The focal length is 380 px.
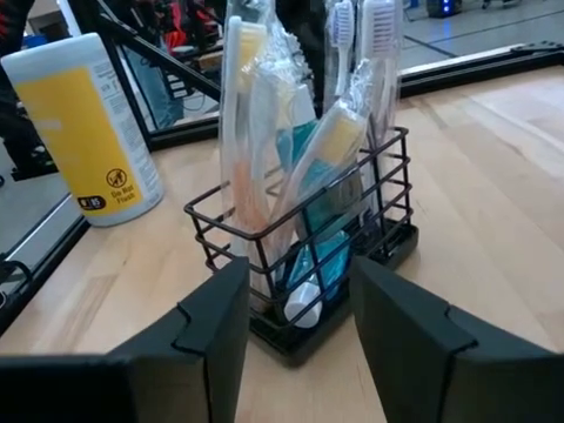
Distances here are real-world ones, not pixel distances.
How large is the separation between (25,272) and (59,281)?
0.06 metres

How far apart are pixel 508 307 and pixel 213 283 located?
0.23 m

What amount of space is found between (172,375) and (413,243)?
28.9 cm

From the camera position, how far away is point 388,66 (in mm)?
218

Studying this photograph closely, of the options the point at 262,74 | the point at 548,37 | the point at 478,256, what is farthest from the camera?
the point at 548,37

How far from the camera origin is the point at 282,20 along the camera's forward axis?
0.45 metres

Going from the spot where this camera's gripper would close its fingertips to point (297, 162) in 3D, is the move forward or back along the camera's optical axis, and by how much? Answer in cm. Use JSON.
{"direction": "forward", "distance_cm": 7.7}

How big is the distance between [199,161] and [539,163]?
44.6cm

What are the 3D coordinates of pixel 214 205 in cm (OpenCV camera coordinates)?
(-8.2, -0.8, 46.0)

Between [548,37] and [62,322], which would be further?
[548,37]

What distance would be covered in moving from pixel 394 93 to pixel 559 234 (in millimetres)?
176

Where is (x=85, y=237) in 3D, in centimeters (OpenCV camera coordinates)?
(-24.5, 3.3, 46.4)

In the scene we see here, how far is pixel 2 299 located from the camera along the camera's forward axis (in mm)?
352

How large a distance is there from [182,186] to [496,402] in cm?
51.5

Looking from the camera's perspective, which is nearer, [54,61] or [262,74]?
[262,74]

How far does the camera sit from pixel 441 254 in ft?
0.99

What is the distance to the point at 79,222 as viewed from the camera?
0.50 metres

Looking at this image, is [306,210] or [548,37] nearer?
[306,210]

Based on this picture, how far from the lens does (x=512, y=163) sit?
393 mm

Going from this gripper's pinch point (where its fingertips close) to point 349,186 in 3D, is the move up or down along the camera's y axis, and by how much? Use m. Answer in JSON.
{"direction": "up", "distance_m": 0.033}

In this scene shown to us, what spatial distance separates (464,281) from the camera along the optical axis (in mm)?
274

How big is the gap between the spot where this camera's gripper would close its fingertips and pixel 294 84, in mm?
81

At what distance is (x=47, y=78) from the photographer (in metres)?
0.38

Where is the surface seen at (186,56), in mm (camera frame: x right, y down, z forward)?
(-500, -806, 1961)

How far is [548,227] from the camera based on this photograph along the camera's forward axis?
30.3 cm

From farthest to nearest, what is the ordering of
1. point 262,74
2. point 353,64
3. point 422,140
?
point 422,140 > point 353,64 > point 262,74

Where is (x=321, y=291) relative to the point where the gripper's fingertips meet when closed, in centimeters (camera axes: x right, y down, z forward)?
(1.8, 3.3, 13.4)
